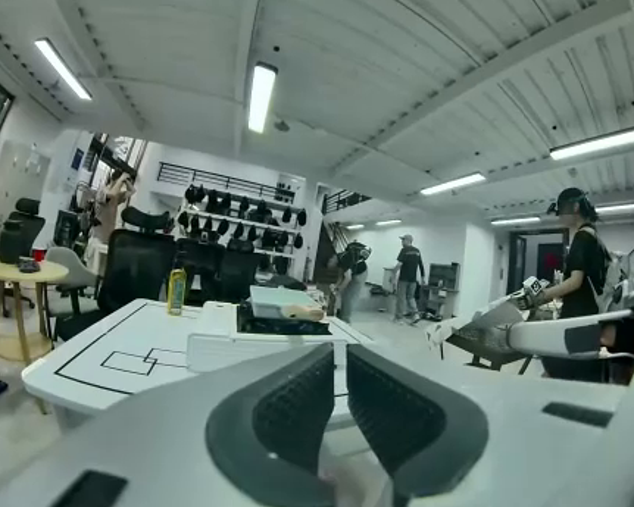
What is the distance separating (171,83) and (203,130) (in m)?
1.16

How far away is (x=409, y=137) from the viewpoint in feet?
8.50

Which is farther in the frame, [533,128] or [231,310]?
[533,128]

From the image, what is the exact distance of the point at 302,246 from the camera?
11.661 feet

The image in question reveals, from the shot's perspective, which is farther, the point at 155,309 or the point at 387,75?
the point at 387,75

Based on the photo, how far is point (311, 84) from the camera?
2.00 meters

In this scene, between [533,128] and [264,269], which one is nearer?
[533,128]

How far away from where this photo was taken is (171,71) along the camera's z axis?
6.067 ft

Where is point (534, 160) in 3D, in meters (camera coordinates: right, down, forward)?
(3.080, -1.285, 2.157)

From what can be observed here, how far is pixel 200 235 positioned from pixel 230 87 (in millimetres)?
1759

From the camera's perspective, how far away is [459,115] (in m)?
1.92

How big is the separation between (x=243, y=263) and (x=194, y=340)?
2265mm

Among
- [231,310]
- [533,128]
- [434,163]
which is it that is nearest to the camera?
[231,310]

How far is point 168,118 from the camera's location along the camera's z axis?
2.86m

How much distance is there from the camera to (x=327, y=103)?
7.496ft

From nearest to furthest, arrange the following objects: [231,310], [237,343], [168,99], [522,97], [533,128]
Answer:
[237,343], [231,310], [522,97], [533,128], [168,99]

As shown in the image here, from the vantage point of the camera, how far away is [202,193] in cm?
299.5

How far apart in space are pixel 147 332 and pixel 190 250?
192.3 cm

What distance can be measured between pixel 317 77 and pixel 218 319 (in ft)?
7.88

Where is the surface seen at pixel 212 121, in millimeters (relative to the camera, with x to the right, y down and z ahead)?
(-1625, -1976, 2921)

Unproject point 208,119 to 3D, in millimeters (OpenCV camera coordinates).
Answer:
(-1685, -1987, 2886)

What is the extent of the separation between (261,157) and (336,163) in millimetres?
1398

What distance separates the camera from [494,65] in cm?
110.1
